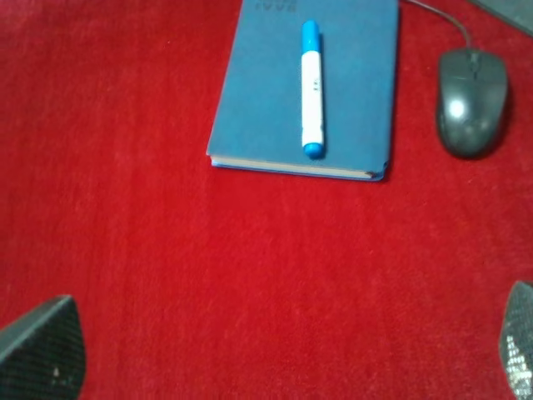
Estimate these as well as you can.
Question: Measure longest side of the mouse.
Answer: Around 97 millimeters, longest side.

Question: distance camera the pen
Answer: Depth: 446 millimeters.

